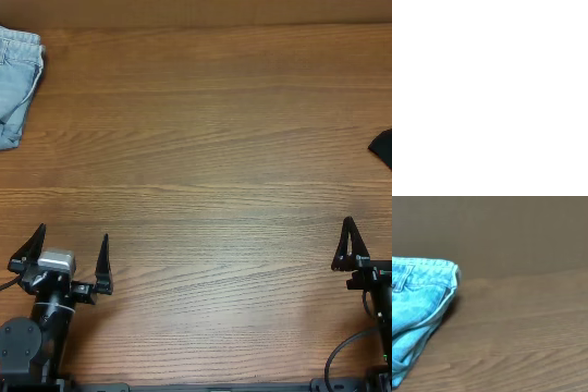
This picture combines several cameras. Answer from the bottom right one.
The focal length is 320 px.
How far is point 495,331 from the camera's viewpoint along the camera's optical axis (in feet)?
1.50

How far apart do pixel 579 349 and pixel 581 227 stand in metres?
0.27

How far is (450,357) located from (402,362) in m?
0.06

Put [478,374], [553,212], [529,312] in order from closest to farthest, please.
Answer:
[478,374]
[529,312]
[553,212]

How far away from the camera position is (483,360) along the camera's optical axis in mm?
405

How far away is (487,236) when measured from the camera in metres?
0.59

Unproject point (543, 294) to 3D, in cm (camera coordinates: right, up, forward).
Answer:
(8.9, -0.1, 53.4)

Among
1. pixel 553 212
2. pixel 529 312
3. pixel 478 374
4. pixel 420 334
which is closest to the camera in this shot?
pixel 478 374

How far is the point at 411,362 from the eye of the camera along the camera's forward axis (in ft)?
1.37

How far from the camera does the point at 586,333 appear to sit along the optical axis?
41.5cm

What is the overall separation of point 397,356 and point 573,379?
199 mm

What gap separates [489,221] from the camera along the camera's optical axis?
22.49 inches

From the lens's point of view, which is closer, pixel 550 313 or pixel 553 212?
pixel 550 313

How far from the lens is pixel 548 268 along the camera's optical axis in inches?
23.97

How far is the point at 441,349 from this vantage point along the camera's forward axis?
0.44m

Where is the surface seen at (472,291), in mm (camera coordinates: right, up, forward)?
(-27, 5, 591)

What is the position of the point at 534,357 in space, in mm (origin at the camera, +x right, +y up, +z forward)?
(54, -77, 391)

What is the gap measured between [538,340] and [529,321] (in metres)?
0.05

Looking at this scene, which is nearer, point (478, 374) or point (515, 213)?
point (478, 374)

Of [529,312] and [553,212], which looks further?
[553,212]

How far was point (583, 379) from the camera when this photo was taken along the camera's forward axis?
337mm

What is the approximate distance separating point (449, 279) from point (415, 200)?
0.484ft
